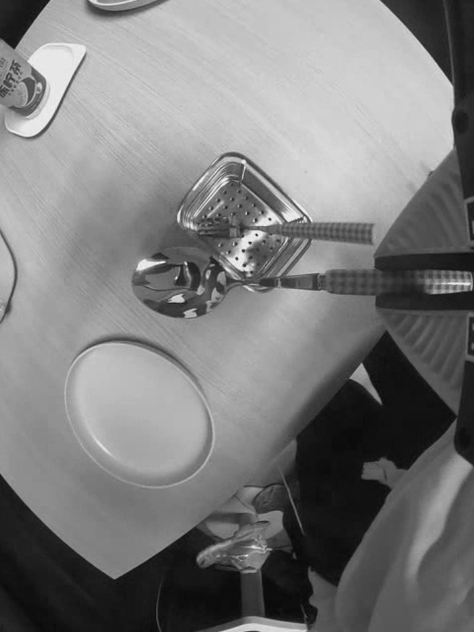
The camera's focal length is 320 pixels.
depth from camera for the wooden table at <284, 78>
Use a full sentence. As far as I can tell, the wooden table at <284, 78> is 0.280 m from the camera.
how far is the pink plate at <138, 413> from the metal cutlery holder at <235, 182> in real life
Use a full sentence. The actual distance between the metal cutlery holder at <235, 182> and the pink plate at <138, 413> is close to 0.294 m.
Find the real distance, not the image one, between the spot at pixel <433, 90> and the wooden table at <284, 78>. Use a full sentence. The segment joining the spot at pixel <433, 90> and the wooden table at <284, 78> has a length of 0.246 m.
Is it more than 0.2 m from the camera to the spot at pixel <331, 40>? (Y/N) Y
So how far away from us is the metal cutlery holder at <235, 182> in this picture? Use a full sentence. The camera is separated from the metal cutlery holder at <235, 182> by 0.303 m.
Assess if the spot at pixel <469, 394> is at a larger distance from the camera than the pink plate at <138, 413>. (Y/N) N
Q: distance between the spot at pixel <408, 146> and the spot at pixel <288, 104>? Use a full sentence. Between the spot at pixel <408, 146> and the spot at pixel <288, 104>, the distance is 0.175 m.
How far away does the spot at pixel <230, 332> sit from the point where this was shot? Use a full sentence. The estimated depth of the spot at pixel <230, 332> from the camera is 0.341 m.
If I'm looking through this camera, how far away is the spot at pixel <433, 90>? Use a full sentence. The spot at pixel <433, 90> appears at a camera distance of 0.268 m.
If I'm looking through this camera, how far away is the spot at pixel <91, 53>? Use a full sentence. The camera sees the spot at pixel <91, 53> at a depth of 0.269 m.
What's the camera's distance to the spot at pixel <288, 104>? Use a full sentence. Relative to the camera, the spot at pixel <288, 104> sits at a depth of 0.286 m.
